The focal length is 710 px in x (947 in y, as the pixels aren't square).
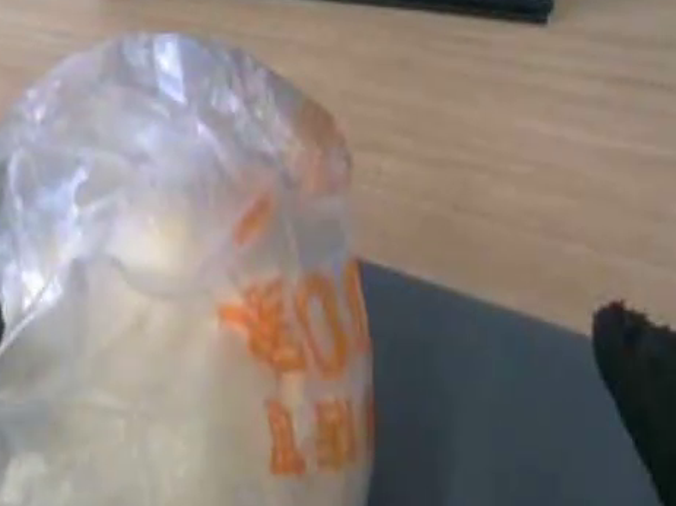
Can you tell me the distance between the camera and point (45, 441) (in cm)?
10.0

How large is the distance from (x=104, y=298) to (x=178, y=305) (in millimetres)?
12

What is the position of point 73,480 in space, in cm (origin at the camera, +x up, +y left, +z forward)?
(-2.5, 3.9, 9.9)

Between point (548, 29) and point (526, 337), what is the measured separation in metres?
0.14

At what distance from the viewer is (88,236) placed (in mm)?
113

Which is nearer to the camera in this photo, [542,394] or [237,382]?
[237,382]

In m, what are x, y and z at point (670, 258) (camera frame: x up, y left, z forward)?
(-0.002, -0.093, 0.216)

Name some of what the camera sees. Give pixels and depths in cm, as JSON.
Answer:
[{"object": "bag", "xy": [177, 411], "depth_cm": 10.3}]

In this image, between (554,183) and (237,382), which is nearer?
(237,382)

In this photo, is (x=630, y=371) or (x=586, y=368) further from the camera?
(x=586, y=368)

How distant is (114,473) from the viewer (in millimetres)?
100

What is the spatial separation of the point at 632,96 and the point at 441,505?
159 millimetres

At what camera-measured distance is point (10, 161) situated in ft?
0.43

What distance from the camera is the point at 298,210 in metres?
0.12

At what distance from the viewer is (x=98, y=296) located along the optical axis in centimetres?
10.7

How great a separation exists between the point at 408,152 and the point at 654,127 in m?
0.08

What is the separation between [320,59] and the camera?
28.5cm

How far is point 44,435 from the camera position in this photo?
0.330 ft
